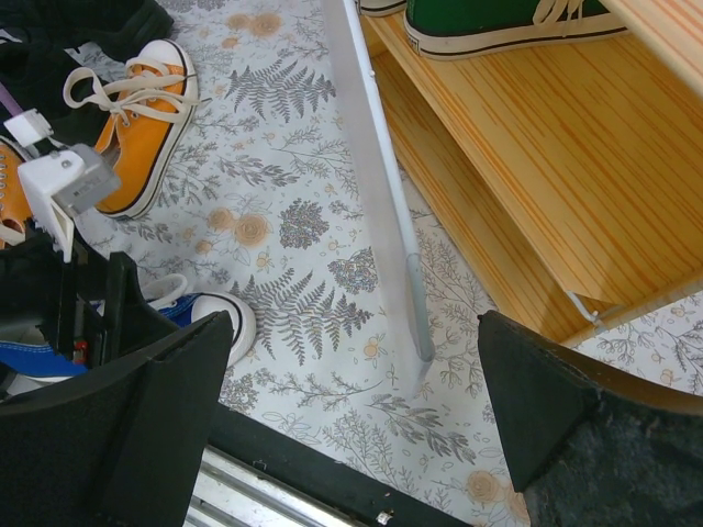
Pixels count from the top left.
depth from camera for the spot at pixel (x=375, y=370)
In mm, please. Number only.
428
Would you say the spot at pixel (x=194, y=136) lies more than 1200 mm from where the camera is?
nope
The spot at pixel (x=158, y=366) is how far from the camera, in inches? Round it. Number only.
4
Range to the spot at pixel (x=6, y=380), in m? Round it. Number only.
0.45
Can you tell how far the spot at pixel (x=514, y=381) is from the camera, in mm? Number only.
114
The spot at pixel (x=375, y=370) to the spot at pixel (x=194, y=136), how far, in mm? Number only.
366
